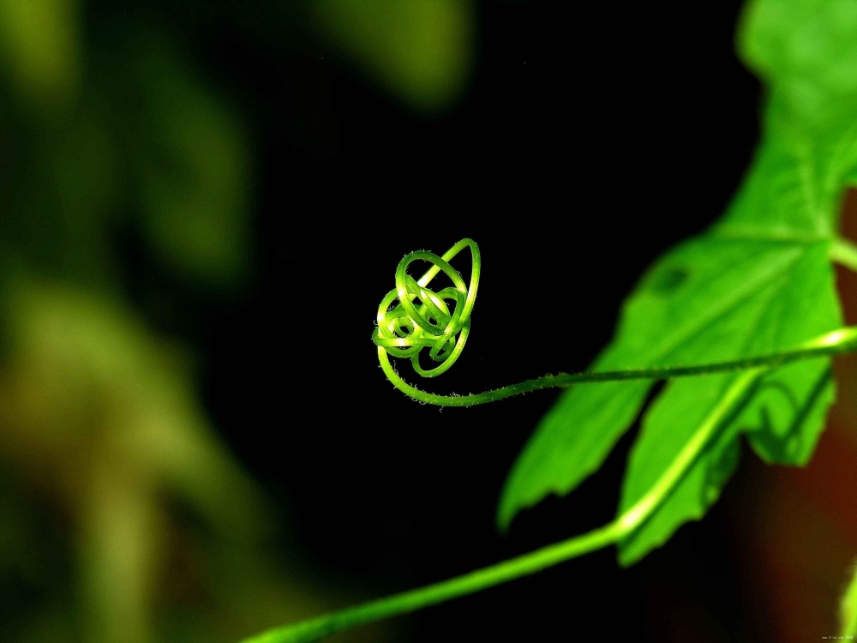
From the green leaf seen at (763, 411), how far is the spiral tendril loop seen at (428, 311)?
Approx. 42mm
